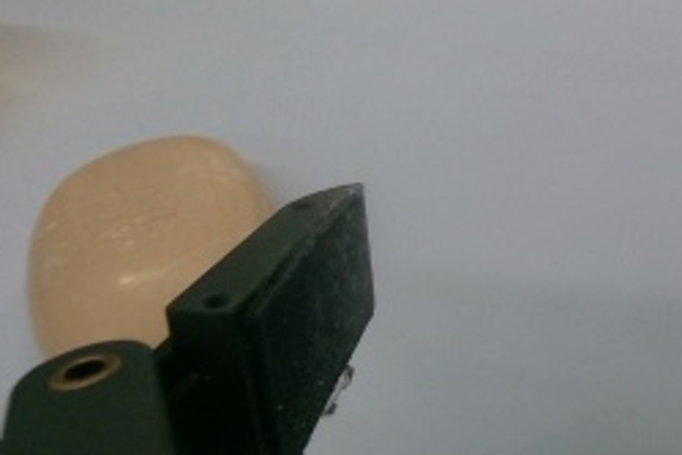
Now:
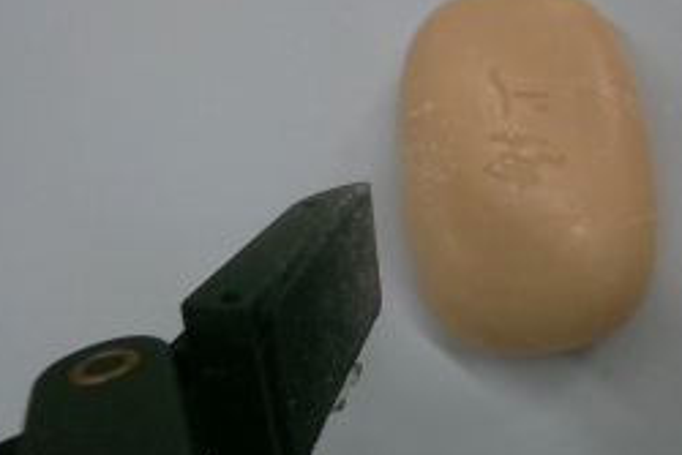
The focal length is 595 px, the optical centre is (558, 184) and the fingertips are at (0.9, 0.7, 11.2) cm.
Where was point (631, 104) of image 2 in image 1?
[243, 176]
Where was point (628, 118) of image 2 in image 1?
[236, 180]
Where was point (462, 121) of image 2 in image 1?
[84, 219]
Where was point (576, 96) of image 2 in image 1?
[187, 177]
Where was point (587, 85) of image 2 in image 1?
[198, 169]
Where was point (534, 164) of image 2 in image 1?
[148, 223]
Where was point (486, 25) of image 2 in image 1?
[111, 163]
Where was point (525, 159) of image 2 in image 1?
[140, 223]
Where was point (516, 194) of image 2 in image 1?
[133, 244]
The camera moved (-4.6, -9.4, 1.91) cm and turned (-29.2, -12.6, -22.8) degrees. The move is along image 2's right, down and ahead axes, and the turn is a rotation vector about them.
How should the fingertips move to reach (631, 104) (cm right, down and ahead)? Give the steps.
In image 1: (243, 176)
Lens distortion: small
With the camera's turn undone = (243, 176) rotated by (29.2, 12.6, 22.8) degrees = (445, -254)
Disparity in y = -254 - 104 = -358 px
Pixels from centre = -254 - 184 = -438 px
Depth = (focal length * move down - pixels from centre * move ahead) / disparity = (595 * (-9.4) - (-438) * 1.91) / (-358) = (-5593 - (-836.58)) / (-358) = -4756.42 / (-358) = 13.3 cm
Right of the camera = (x - centre x) * depth / focal length = (631 - 558) * 13.3 / 595 = 1.6 cm
Down from the camera = (y - centre y) * depth / focal length = (104 - 184) * 13.3 / 595 = -1.8 cm
From the fingertips = (right, down, depth) - fingertips = (1.6, -1.8, 13.3) - (0.9, 0.7, 11.2) = (0.7, -2.5, 2.1) cm
Is that point where the fingertips would close? no
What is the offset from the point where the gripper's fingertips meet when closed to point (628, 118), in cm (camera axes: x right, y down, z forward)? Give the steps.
In image 1: (236, 180)
Lens distortion: small
With the camera's turn undone = (236, 180) rotated by (29.2, 12.6, 22.8) degrees = (437, -251)
Disparity in y = -251 - 118 = -369 px
Pixels from centre = -251 - 184 = -435 px
Depth = (focal length * move down - pixels from centre * move ahead) / disparity = (595 * (-9.4) - (-435) * 1.91) / (-369) = (-5593 - (-830.85)) / (-369) = -4762.15 / (-369) = 12.9 cm
Right of the camera = (x - centre x) * depth / focal length = (628 - 558) * 12.9 / 595 = 1.5 cm
Down from the camera = (y - centre y) * depth / focal length = (118 - 184) * 12.9 / 595 = -1.4 cm
From the fingertips = (right, down, depth) - fingertips = (1.5, -1.4, 12.9) - (0.9, 0.7, 11.2) = (0.6, -2.1, 1.7) cm
Is that point where the fingertips would close? no
